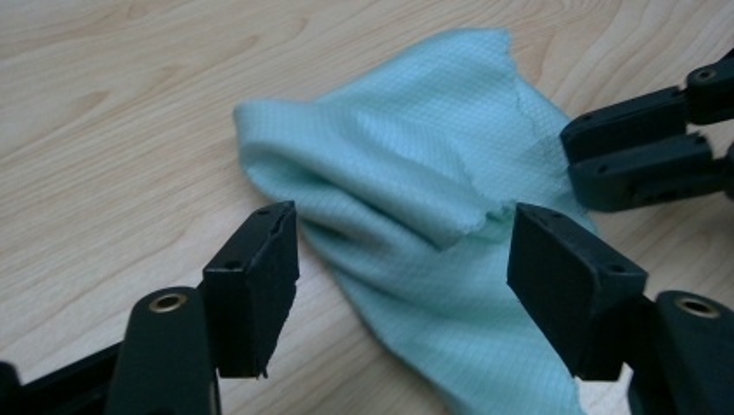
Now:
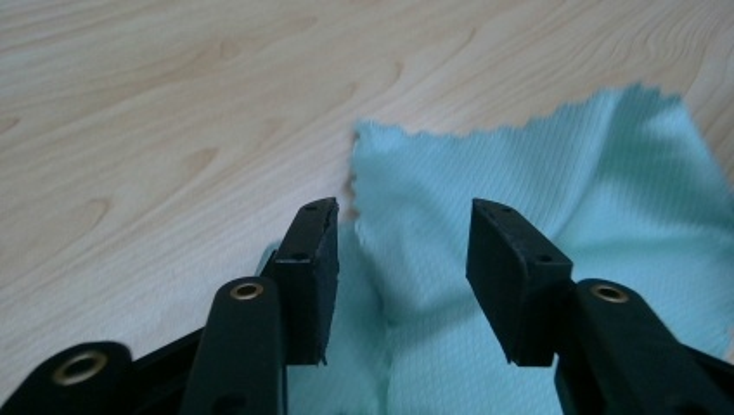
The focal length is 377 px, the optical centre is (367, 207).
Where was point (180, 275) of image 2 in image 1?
[47, 200]
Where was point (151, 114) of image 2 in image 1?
[47, 65]
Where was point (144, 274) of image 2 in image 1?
[9, 199]
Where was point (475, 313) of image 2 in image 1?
hidden
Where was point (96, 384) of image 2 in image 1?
on the gripper
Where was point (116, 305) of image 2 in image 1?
out of view
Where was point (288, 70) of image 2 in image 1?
[192, 26]
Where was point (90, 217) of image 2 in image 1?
out of view
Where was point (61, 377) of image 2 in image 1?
on the gripper
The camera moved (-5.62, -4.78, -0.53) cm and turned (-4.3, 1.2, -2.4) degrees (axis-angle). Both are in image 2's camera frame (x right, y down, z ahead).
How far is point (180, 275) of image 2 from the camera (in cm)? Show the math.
Match in image 1: (47, 200)
Lens distortion: small
Without the rotation = (47, 200) rotated by (4.3, -1.2, 2.4) degrees = (32, 157)
Shift in x = 32 - 180 = -148 px
Pixels from centre = 32 - 367 = -335 px
Depth = (focal length * move right - pixels from centre * move ahead) / shift = (377 * (-5.62) - (-335) * (-0.53)) / (-148) = (-2118.74 - 177.55) / (-148) = -2296.29 / (-148) = 15.5 cm
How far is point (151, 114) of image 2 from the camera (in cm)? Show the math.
Match in image 1: (47, 65)
Lens distortion: small
Without the rotation = (47, 65) rotated by (4.3, -1.2, 2.4) degrees = (29, 14)
Shift in x = 29 - 151 = -122 px
Pixels from centre = 29 - 367 = -338 px
Depth = (focal length * move right - pixels from centre * move ahead) / shift = (377 * (-5.62) - (-338) * (-0.53)) / (-122) = (-2118.74 - 179.14) / (-122) = -2297.88 / (-122) = 18.8 cm
